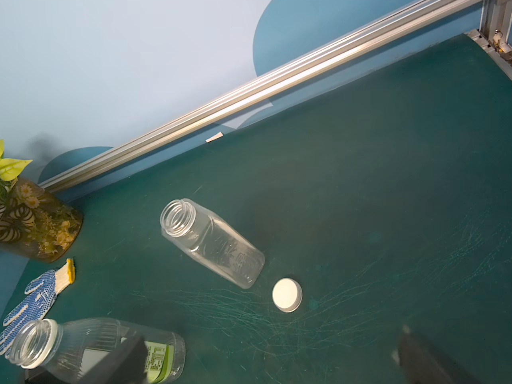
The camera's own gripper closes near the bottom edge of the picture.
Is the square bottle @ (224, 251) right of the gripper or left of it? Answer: left
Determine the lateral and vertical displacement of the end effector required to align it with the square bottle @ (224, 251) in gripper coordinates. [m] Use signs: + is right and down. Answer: (-0.062, 0.116)
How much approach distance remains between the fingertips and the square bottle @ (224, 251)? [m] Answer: 0.212
